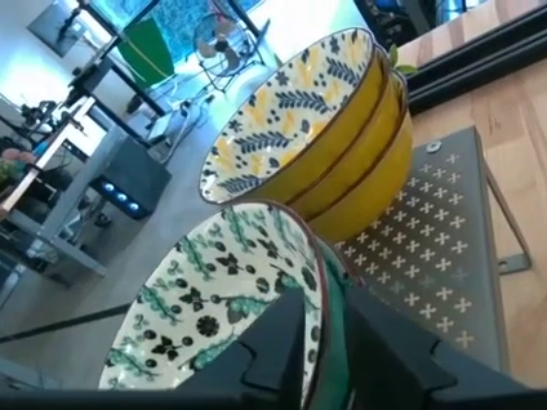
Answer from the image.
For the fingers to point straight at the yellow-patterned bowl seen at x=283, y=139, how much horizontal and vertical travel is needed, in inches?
Slide 0.5 inches left and 0.9 inches up.
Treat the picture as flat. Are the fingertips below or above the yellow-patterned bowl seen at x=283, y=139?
The fingertips appear below the yellow-patterned bowl seen at x=283, y=139 in the picture.
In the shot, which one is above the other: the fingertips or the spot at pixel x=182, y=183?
In the shot, the spot at pixel x=182, y=183 is above the fingertips.
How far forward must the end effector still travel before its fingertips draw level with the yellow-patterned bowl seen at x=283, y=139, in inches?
About 6.9 inches along the axis.
